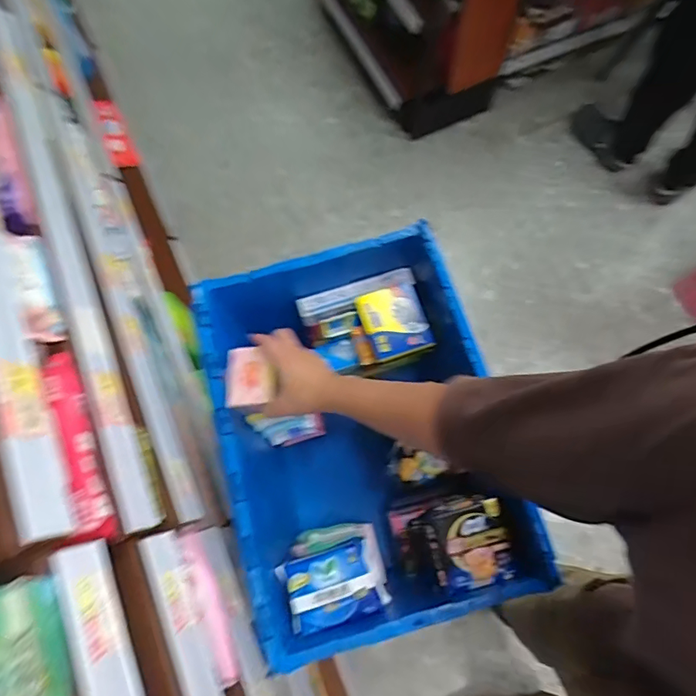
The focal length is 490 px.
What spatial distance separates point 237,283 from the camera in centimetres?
85.5

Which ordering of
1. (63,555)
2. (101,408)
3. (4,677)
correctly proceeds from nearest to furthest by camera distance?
(4,677)
(63,555)
(101,408)

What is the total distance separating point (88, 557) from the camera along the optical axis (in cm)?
42.3

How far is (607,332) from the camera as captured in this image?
1.721m

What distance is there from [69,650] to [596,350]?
1.725 m

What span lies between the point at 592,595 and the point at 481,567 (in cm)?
14.6

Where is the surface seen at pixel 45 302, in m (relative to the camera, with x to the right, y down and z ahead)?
(-0.376, -0.057, 0.608)

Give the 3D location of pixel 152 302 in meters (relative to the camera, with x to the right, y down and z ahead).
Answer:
(-0.469, -0.110, 1.175)

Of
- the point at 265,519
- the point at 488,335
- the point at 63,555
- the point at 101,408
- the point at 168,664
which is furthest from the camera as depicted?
the point at 488,335

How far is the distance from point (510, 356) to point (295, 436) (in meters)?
0.971

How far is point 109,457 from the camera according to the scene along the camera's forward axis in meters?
0.578

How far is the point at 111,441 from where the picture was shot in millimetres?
590

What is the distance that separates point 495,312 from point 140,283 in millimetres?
1202

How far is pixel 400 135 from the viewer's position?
2037 millimetres

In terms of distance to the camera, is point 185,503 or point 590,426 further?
point 185,503

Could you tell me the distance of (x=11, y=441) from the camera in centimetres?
41.0

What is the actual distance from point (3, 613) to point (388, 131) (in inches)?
81.13

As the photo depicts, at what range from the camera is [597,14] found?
188.5 centimetres

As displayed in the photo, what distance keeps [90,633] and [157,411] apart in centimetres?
43.9

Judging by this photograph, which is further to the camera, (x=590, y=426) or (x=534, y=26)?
(x=534, y=26)

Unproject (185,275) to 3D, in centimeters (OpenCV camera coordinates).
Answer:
(-56.2, -24.9, 169.5)

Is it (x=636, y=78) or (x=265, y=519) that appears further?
(x=636, y=78)

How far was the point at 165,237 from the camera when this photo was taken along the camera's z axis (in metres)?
1.660
